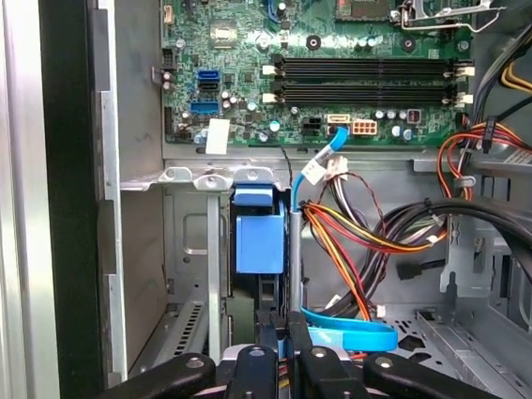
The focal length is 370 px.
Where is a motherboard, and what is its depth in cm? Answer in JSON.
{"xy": [288, 46], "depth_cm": 29.3}
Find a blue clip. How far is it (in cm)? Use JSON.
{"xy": [357, 335], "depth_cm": 18.8}
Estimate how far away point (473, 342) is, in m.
0.28
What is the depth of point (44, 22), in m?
0.14
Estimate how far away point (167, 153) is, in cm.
30.9
